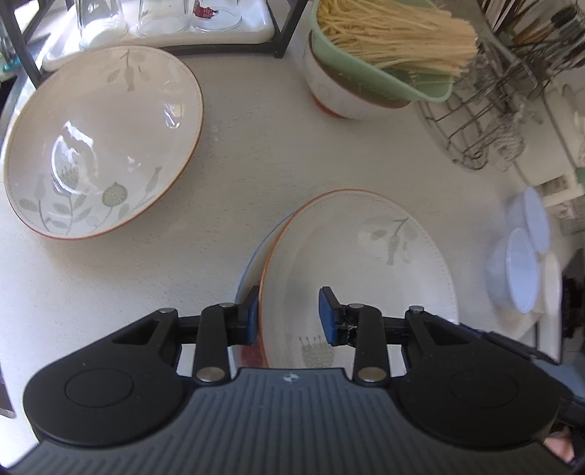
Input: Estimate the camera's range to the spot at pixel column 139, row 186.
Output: around 18.8 centimetres
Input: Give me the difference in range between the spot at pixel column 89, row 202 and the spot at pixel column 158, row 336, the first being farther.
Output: around 9.9 centimetres
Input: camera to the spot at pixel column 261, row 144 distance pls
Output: around 23.5 centimetres
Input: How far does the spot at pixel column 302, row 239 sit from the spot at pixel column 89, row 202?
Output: around 17.0 centimetres
